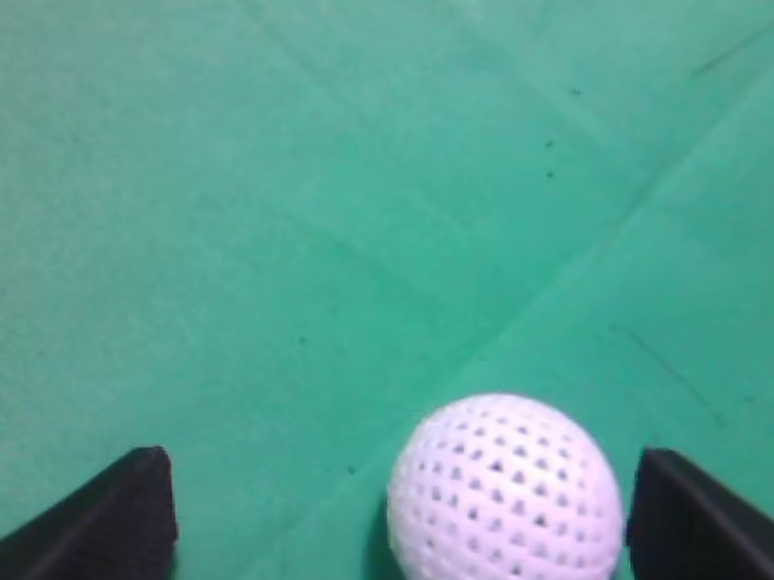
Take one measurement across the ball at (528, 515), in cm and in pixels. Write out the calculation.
True size ≈ 3.9 cm
Endpoints: (387, 515), (622, 515)
Size in the image = 622 - 387 = 235 px
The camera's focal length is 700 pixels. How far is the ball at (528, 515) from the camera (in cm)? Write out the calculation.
Depth = focal length · true size / size in the image = 700 · 3.9 / 235 = 11.6 cm
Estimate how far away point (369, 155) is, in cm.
14.5
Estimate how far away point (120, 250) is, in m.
0.14
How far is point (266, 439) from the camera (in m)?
0.14
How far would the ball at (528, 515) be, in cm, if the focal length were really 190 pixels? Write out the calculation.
Depth = focal length · true size / size in the image = 190 · 3.9 / 235 = 3.2 cm
